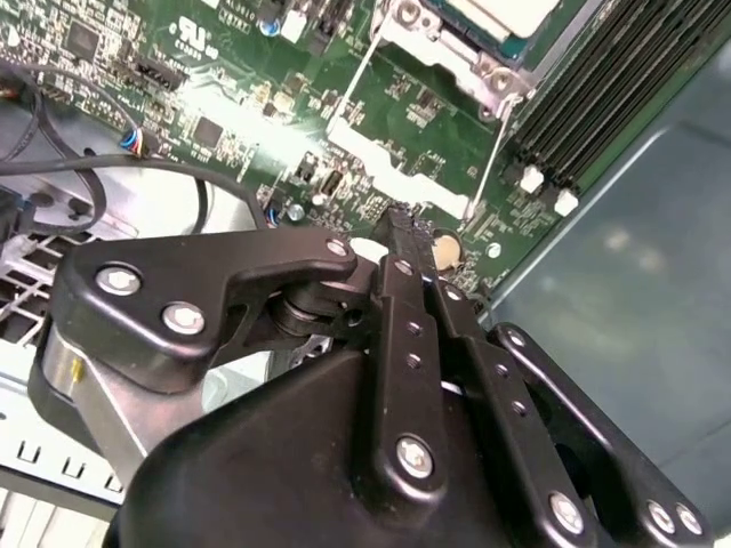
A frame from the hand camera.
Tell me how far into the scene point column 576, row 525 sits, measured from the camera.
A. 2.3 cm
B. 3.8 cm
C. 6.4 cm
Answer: C
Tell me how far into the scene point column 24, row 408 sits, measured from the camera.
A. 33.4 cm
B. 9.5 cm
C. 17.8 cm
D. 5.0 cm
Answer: C
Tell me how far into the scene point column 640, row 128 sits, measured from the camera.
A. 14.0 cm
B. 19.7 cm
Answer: B
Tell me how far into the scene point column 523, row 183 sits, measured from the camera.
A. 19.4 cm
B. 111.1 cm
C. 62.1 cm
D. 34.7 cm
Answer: A
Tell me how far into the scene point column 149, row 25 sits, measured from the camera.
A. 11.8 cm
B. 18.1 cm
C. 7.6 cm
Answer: B
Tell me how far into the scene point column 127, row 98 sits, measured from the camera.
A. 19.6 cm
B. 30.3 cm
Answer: A
